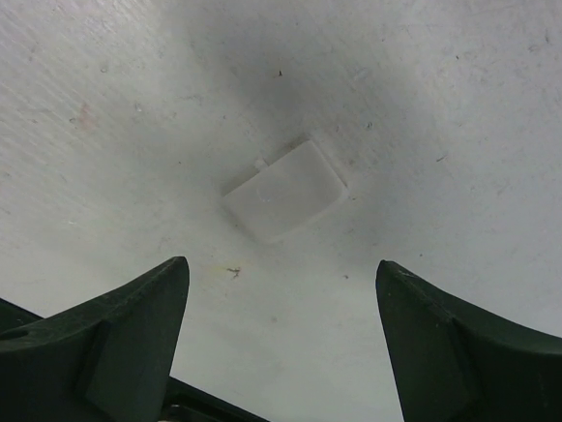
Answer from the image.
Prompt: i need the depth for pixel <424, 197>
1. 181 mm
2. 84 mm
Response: 1

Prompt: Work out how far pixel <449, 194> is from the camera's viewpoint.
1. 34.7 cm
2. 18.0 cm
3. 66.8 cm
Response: 2

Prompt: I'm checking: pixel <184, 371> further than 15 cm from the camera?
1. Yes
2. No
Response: 1

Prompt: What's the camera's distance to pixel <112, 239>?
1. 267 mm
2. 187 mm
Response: 2

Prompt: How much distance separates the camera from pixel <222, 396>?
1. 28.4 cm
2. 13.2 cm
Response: 1

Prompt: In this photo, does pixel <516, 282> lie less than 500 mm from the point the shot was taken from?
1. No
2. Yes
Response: 2

